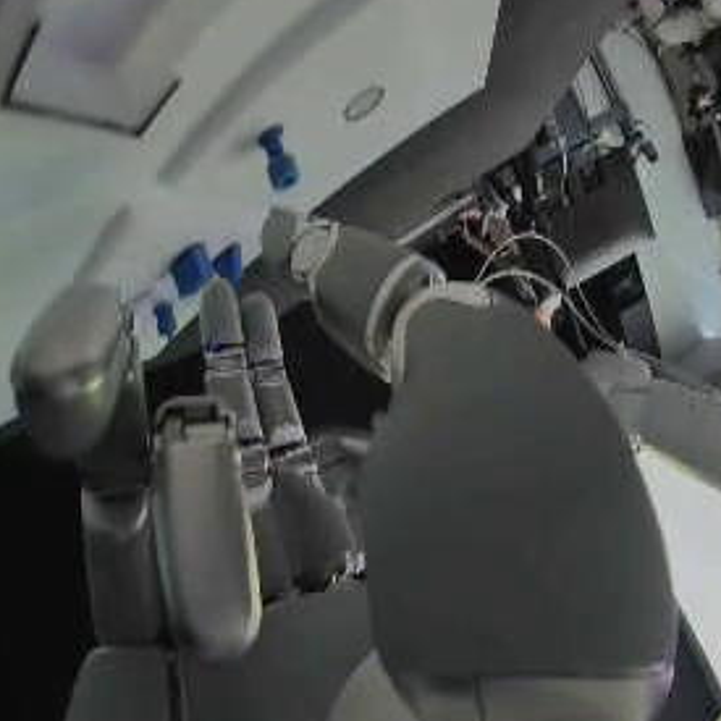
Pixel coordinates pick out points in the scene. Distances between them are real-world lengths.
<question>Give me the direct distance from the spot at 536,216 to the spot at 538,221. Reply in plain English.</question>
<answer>From the spot at 536,216 to the spot at 538,221 it is 1.3 centimetres.</answer>
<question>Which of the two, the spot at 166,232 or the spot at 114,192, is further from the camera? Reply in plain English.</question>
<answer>Seen from the camera, of the spot at 166,232 and the spot at 114,192 the further one is the spot at 166,232.</answer>
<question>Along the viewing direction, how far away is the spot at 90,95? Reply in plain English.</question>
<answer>The depth at the spot at 90,95 is 5.5 centimetres.</answer>
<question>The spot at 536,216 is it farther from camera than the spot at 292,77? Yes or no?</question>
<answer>yes</answer>
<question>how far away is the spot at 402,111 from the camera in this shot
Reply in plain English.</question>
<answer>The range from the camera to the spot at 402,111 is 20.3 centimetres.</answer>
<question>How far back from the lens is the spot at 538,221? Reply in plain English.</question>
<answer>From the lens, the spot at 538,221 is about 78.2 centimetres away.</answer>
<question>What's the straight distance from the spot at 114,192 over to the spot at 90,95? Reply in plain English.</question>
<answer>distance from the spot at 114,192 to the spot at 90,95 is roughly 6.4 centimetres</answer>
